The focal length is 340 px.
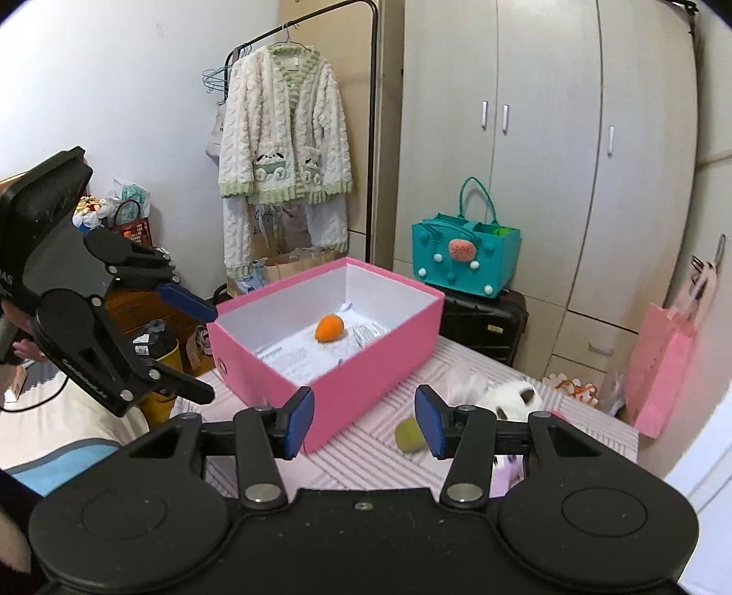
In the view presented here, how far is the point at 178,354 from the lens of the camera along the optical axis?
1247 millimetres

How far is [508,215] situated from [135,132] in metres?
1.643

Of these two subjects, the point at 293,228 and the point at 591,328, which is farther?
the point at 293,228

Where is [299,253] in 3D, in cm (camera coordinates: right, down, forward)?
(-29.1, -29.9, 152.7)

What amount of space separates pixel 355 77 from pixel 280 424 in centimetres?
154.3

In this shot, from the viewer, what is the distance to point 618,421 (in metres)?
0.409

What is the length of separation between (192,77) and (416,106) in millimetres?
1128

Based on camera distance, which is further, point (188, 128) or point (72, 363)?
point (188, 128)

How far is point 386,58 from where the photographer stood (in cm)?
111.4

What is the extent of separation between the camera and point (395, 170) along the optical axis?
1.328m

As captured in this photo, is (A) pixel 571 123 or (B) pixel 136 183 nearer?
(A) pixel 571 123

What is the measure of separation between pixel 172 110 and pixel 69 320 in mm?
1657

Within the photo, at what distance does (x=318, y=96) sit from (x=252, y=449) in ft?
4.693

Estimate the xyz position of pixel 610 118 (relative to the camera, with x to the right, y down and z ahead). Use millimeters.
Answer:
(756, -611, 700)

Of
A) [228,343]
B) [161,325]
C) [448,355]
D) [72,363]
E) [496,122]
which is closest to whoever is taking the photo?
[72,363]

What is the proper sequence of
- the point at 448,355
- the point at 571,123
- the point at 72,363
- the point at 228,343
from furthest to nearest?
the point at 571,123 > the point at 448,355 > the point at 228,343 > the point at 72,363

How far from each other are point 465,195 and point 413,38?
2.098 feet

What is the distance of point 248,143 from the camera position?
104.8 cm

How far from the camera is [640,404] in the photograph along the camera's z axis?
59.1 centimetres

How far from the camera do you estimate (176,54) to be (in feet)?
3.572

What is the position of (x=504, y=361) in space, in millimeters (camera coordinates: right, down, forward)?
(459, 140, 1039)

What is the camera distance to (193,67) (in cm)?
118.4

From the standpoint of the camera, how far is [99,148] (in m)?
1.053
